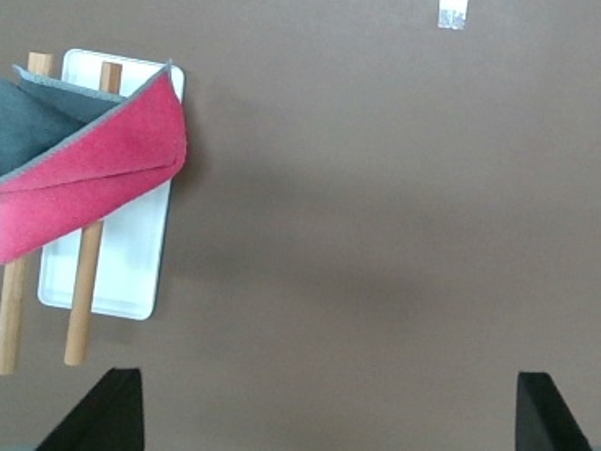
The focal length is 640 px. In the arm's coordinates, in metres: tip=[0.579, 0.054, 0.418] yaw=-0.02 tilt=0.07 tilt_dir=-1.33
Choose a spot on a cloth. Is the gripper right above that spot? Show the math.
Cloth: pixel (61, 152)
Spot straight below the gripper: (352, 138)
Gap right in the picture ≈ -0.201 m
Gap up in the picture ≈ 0.017 m (as if seen from straight overhead; perspective puts the point's pixel below the landing spot)
Picture right, in the arm's axes = (cos(yaw), sin(yaw)) = (cos(-0.02), sin(-0.02)) = (1.000, -0.020)
Picture up, in the arm's axes = (-sin(yaw), cos(yaw)) = (0.020, 1.000)
Move = gap right × picture right + gap up × picture up = -0.201 × (1.000, -0.020) + 0.017 × (0.020, 1.000) = (-0.201, 0.021) m
Target = tip + move = (0.579, 0.054) + (-0.201, 0.021) = (0.378, 0.075) m
Distance to move = √((-0.201)² + 0.021²) = 0.202 m
Lined up (within 0.02 m)? 0.202 ≥ 0.02, so no
